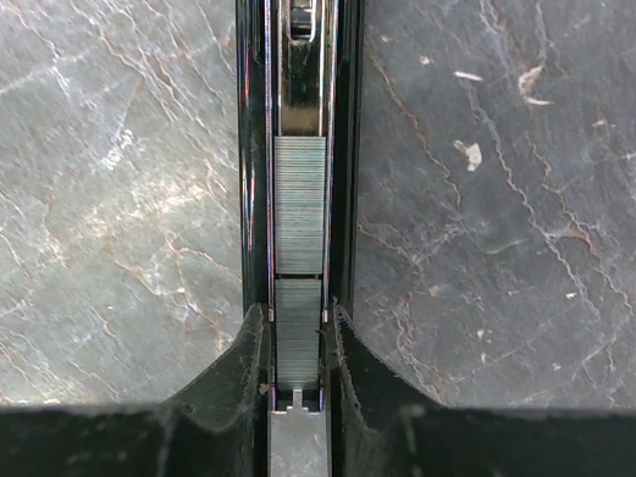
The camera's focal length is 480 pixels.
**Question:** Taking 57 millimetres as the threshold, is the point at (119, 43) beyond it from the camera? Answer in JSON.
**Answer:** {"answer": true}

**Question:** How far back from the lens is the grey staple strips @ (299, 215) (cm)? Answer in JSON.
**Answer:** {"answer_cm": 12}

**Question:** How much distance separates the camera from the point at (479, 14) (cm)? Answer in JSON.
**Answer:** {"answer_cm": 13}

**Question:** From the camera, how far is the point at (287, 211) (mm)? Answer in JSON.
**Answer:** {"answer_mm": 122}

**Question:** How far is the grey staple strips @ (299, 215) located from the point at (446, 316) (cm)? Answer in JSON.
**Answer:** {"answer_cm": 7}

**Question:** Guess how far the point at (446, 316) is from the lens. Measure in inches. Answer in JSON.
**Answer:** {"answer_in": 7}

